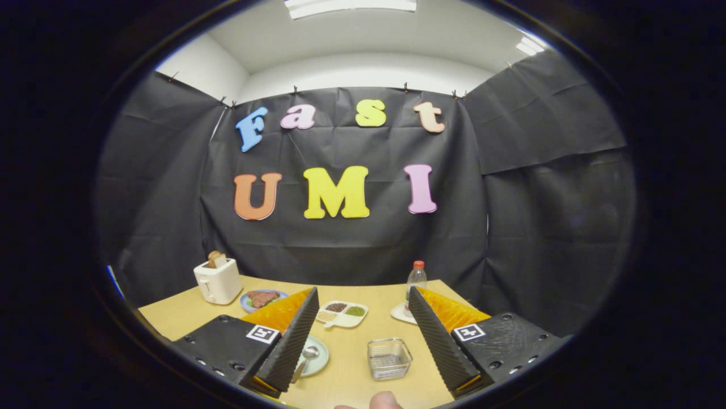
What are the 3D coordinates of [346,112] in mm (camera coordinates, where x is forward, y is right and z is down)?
(1021, -141, -708)

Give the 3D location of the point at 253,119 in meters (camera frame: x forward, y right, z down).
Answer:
(0.993, -0.846, -0.755)

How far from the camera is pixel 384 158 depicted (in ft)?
3.29

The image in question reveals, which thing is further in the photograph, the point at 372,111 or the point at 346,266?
the point at 372,111

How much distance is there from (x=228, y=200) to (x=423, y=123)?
4.416 feet

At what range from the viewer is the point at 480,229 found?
92.2cm

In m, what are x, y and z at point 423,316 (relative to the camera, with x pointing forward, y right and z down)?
(0.100, 0.038, 0.085)

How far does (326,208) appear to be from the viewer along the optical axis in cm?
94.4

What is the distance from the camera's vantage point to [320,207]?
942mm

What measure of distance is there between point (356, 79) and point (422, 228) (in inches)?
53.04

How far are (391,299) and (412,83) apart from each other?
5.355 ft

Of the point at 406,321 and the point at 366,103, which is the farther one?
the point at 366,103

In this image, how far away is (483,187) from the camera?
0.94 metres

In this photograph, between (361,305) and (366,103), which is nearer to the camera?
(361,305)

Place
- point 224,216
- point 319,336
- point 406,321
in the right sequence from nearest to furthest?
point 319,336
point 406,321
point 224,216

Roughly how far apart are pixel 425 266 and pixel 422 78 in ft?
5.39

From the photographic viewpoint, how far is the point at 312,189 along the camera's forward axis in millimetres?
953

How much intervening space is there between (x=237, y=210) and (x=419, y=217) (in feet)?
3.46

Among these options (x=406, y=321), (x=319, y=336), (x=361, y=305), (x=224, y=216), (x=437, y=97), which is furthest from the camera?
(x=437, y=97)

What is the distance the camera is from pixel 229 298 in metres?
0.43

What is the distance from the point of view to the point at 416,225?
0.96m

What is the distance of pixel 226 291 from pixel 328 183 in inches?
30.73

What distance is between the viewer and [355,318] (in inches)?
18.65
